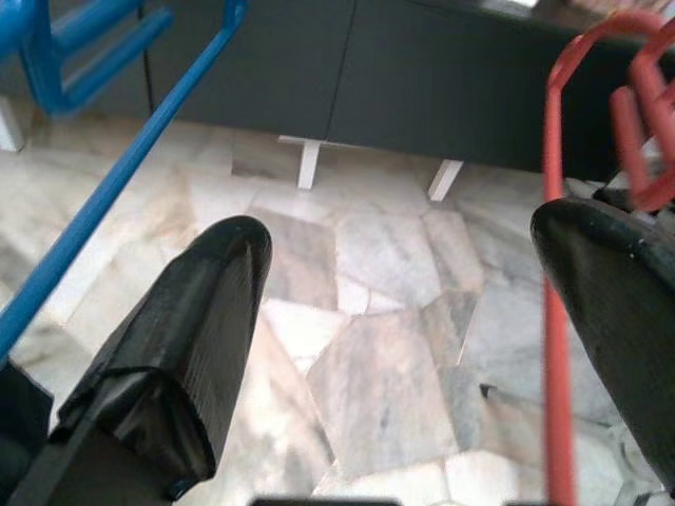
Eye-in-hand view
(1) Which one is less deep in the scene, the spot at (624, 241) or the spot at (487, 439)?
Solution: the spot at (624, 241)
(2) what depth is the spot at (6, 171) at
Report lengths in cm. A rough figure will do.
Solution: 93 centimetres
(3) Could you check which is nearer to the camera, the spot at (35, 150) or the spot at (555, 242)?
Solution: the spot at (555, 242)
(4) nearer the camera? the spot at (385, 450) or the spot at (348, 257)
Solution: the spot at (385, 450)
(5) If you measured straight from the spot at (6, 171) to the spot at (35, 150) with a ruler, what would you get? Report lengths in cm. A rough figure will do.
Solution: 9 centimetres
